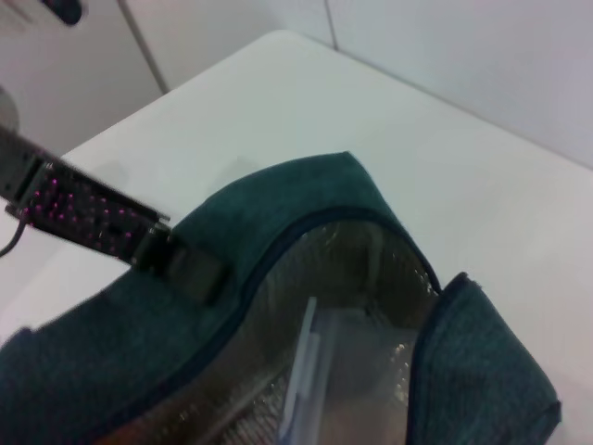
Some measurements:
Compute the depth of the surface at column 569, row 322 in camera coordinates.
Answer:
37.7 centimeters
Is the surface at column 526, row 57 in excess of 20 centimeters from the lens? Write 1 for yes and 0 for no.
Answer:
1
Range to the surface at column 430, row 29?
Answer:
48.3 centimeters
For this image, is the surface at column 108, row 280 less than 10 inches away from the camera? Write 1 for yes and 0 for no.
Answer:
0
